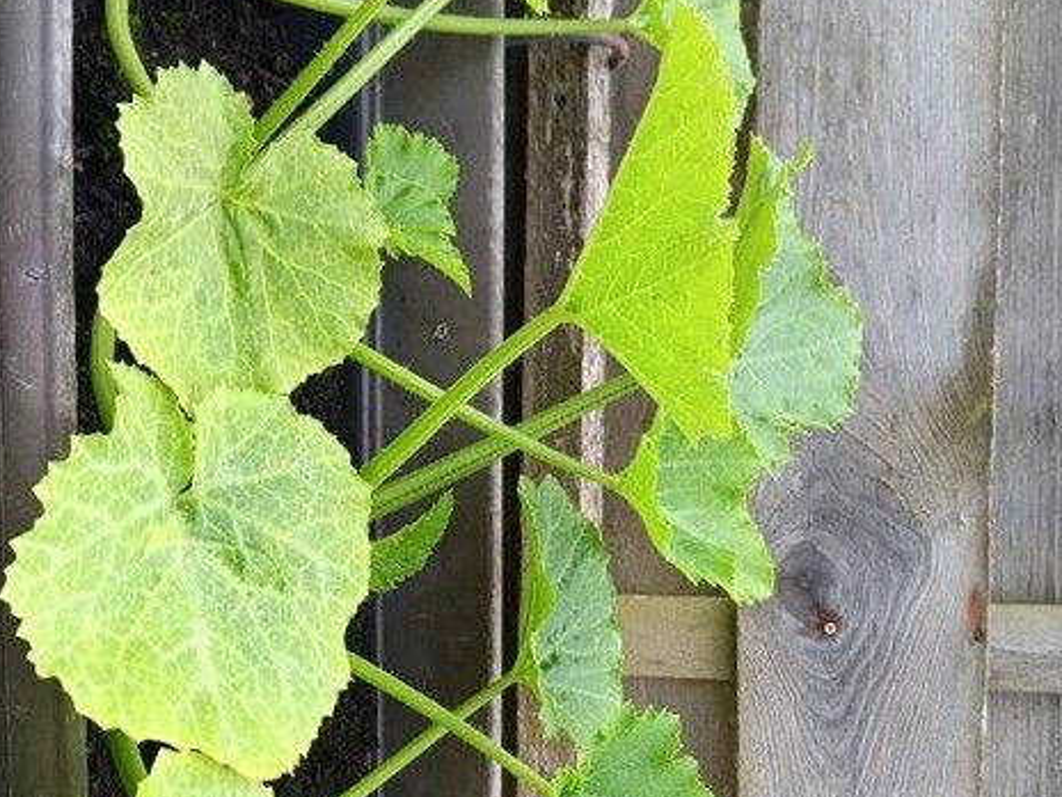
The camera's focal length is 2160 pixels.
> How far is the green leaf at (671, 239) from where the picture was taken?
Around 98.6 cm.
